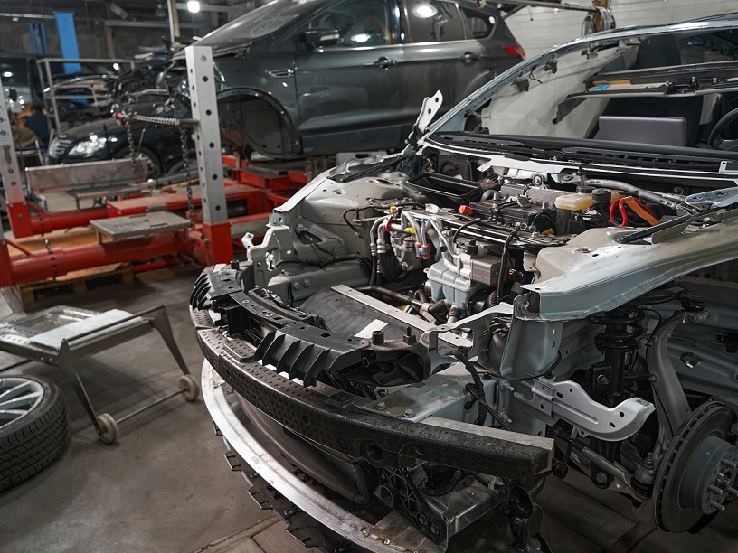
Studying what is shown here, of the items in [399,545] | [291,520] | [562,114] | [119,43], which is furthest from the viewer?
[119,43]

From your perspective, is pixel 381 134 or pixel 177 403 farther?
pixel 381 134

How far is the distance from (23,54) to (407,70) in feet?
28.9

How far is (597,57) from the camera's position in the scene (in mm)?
3327

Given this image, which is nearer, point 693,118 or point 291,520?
point 291,520

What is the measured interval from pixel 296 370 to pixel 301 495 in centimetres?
41

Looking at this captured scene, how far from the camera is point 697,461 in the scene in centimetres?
173

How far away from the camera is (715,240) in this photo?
1.61m

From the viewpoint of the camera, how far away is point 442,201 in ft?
8.81

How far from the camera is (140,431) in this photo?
2.94 m

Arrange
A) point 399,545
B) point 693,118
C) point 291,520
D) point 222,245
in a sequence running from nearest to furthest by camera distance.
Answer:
point 399,545 < point 291,520 < point 693,118 < point 222,245

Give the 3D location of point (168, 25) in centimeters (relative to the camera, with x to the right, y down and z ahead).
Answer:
(-505, -633, 1484)

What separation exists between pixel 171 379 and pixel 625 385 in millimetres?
2559

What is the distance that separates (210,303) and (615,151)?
1.66m

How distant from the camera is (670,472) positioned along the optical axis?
1.66 m

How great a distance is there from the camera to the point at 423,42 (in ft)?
17.6

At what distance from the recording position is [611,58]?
3.34 metres

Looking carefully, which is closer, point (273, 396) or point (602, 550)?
point (273, 396)

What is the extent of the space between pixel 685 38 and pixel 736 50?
28cm

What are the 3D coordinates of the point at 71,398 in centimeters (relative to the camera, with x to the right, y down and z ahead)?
(-169, 69, 336)

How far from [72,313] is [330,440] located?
104 inches

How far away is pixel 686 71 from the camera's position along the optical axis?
2733mm

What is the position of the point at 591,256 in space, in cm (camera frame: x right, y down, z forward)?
(61, -6, 158)
